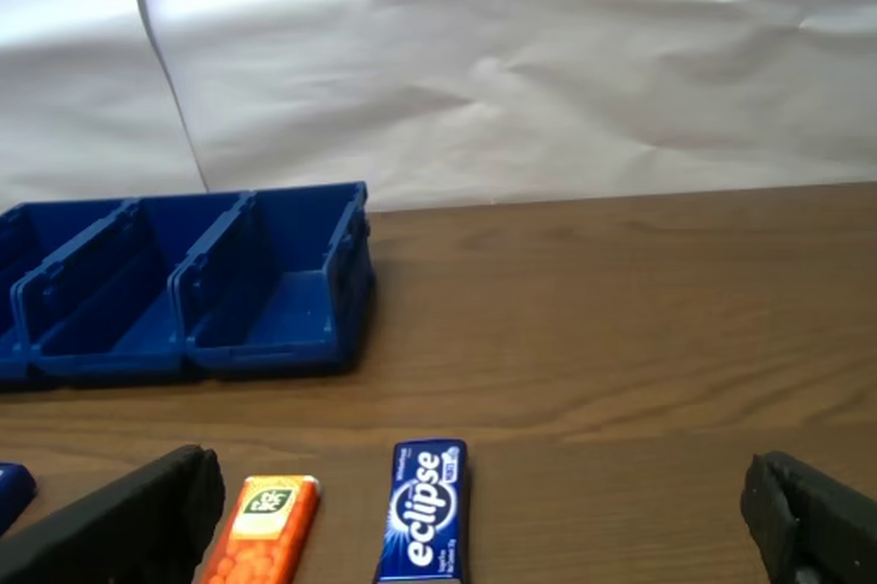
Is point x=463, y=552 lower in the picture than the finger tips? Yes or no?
yes
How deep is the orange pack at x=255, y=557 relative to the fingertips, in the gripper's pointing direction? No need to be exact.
9 centimetres
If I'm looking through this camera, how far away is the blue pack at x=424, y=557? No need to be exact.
24 centimetres
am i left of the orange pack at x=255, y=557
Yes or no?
no
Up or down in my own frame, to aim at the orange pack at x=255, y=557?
down
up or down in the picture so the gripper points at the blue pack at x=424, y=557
down
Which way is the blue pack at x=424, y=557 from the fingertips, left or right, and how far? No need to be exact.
3 centimetres left
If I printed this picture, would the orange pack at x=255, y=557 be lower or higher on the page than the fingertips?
lower
